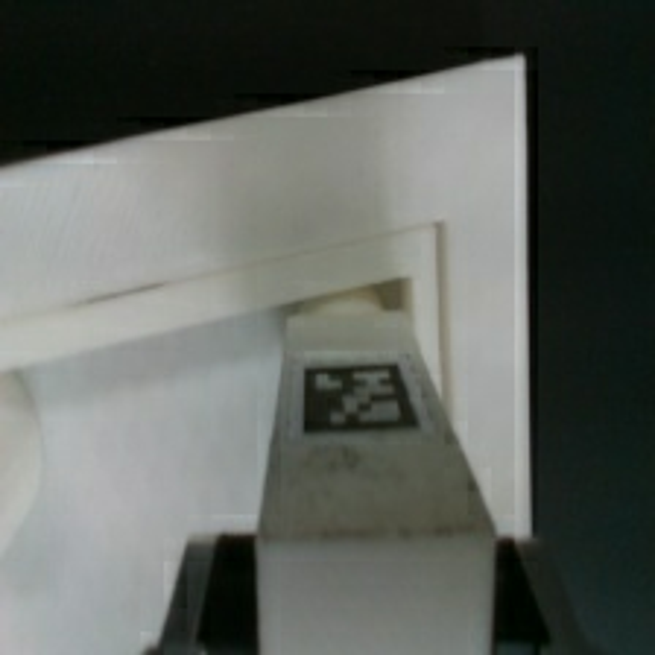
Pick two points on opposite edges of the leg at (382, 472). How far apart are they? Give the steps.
Physical span ≈ 3.0 cm
Endpoints: (267, 472), (472, 472)
Span in the image = 472 − 267 = 205 px
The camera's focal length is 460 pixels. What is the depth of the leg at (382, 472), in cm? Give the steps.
Distance from the camera = focal length × physical span ÷ span in the image = 460 × 3.0 ÷ 205 = 6.7 cm
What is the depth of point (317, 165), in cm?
11.2
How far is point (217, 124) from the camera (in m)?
0.110
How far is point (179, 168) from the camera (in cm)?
11.1
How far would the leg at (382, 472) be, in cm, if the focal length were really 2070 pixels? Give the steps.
Distance from the camera = focal length × physical span ÷ span in the image = 2070 × 3.0 ÷ 205 = 30.3 cm
